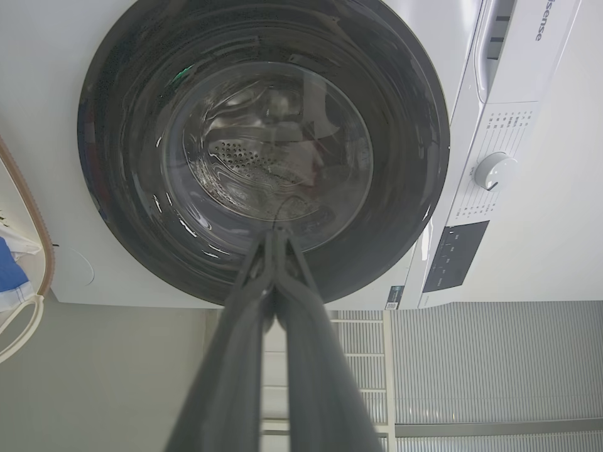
How far from the camera would you say the door @ <127, 207> is? [millimetres]
427 mm
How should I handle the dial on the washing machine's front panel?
Grip it by its edge and turn it gently rather than pulling on it.
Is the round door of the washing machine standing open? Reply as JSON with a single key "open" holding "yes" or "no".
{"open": "no"}
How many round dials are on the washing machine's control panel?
Just one
Quick one: depth of the knob @ <494, 171>? [millimetres]
454 mm
What is the distance between the camera and the point at <358, 338>? [millimetres]
1861 mm
